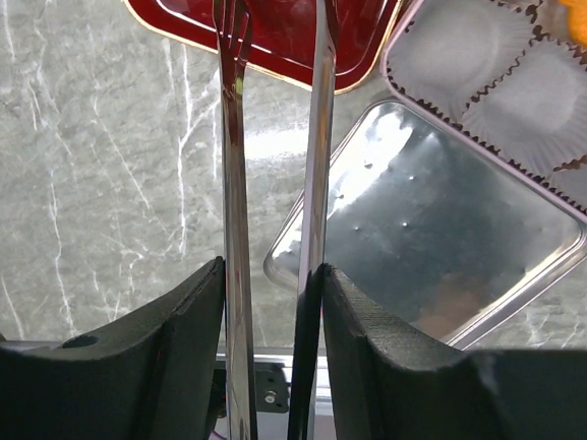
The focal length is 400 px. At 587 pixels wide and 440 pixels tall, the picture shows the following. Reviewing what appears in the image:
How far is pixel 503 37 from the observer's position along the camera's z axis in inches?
8.46

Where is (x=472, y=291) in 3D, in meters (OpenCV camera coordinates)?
(0.144, 0.057, 0.319)

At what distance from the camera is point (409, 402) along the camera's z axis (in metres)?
0.050

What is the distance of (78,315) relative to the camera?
447 millimetres

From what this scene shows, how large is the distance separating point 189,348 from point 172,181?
0.252m

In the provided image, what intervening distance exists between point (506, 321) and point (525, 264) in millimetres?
59

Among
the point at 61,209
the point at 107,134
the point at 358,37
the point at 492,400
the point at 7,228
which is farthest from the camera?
the point at 7,228

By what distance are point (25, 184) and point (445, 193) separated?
0.366 metres

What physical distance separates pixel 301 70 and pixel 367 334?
212 millimetres

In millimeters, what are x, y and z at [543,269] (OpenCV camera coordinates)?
(187, 37, 296)

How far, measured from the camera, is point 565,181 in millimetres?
232

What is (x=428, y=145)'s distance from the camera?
0.886 ft

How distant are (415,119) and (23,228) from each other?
0.383m

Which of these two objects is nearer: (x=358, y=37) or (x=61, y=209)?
(x=358, y=37)

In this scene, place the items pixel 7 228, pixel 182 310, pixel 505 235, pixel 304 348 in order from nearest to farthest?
1. pixel 182 310
2. pixel 304 348
3. pixel 505 235
4. pixel 7 228

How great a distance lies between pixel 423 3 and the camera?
201 mm

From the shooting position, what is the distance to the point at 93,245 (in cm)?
38.6

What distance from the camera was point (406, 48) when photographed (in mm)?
217

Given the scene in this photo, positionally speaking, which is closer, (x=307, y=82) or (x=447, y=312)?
(x=307, y=82)

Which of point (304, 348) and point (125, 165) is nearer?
point (304, 348)

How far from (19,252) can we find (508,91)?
0.466m

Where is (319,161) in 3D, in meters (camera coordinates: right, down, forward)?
(0.009, -0.020, 0.136)

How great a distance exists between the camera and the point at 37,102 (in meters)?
0.318
